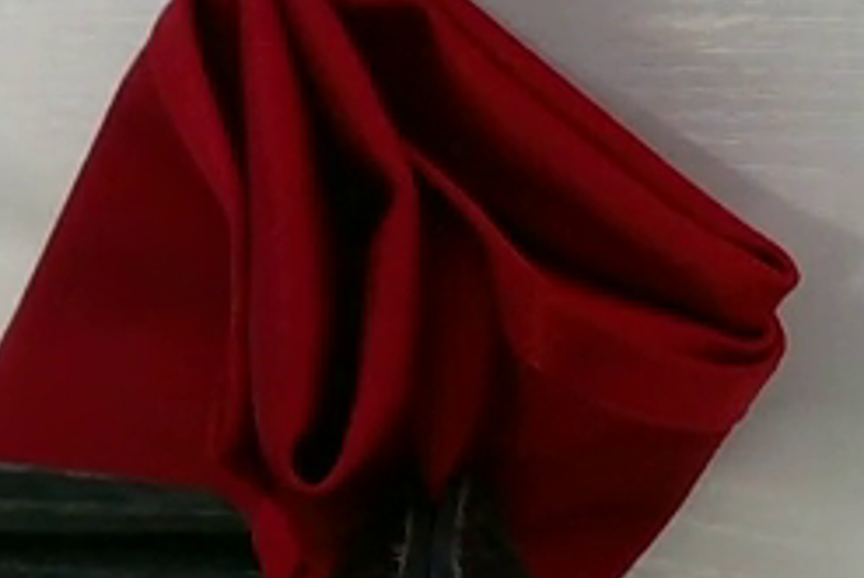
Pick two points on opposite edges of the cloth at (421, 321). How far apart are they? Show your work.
Physical size ≈ 8.4 cm
Edges: (88, 154), (704, 463)
Apparent size = sqrt((704 - 88)^2 + (463 - 154)^2) = 689 px
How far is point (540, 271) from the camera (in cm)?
14.9
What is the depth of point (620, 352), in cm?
14.6
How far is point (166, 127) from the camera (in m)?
0.166
